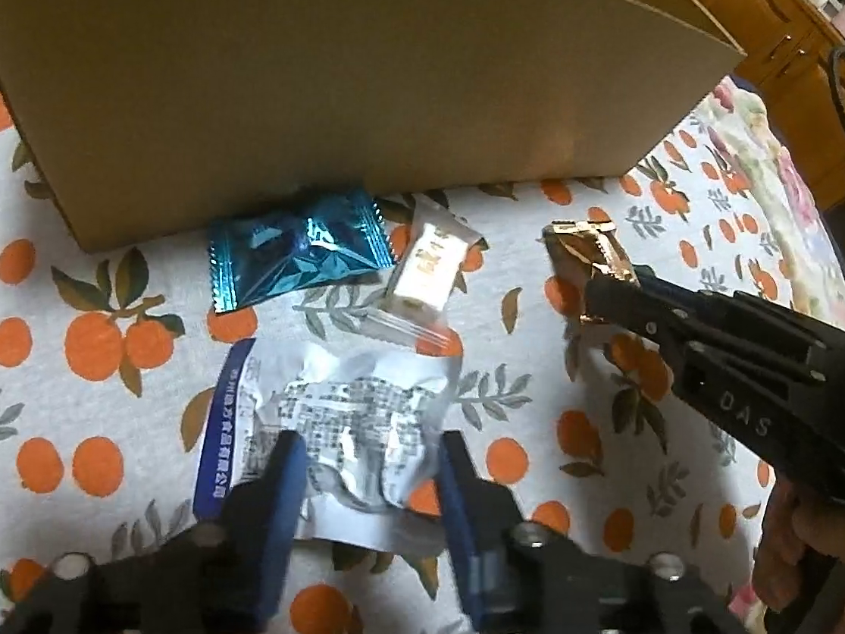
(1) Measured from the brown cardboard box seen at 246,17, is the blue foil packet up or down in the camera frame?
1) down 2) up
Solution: 1)
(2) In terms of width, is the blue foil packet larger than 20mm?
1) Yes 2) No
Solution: 1)
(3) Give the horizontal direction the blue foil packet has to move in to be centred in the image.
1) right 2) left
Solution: 1)
